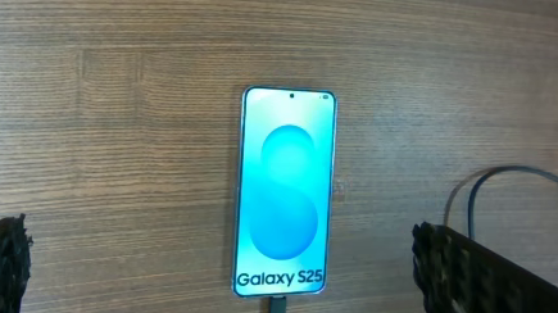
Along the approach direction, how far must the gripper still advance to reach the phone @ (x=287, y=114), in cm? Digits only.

18.7

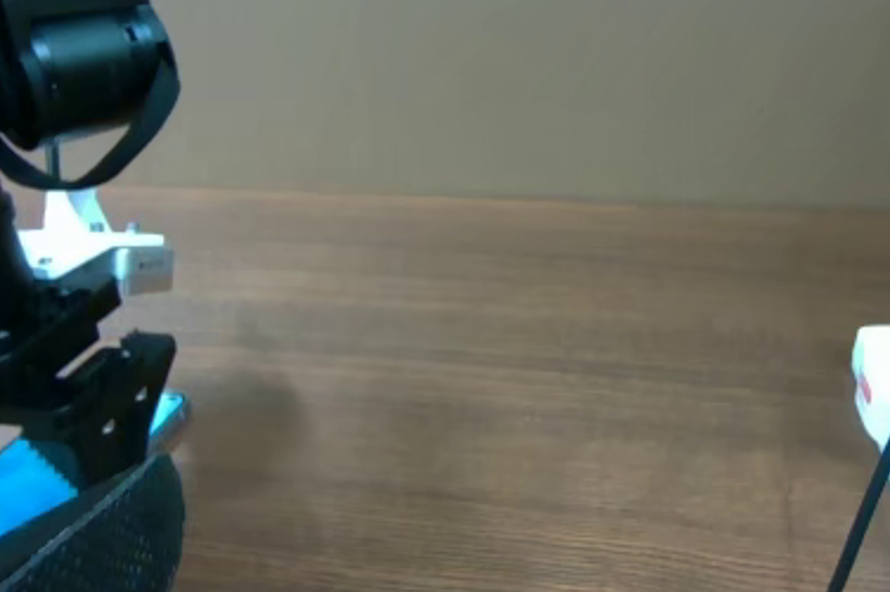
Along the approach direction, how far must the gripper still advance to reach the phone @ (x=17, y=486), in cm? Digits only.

18.7

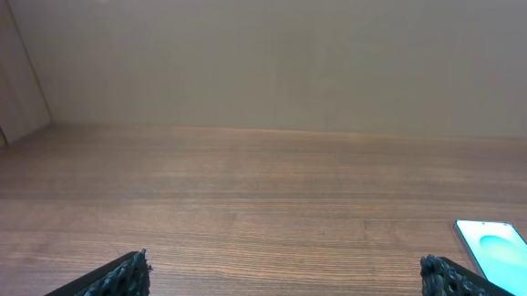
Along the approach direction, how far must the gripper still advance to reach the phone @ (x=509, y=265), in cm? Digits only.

16.3

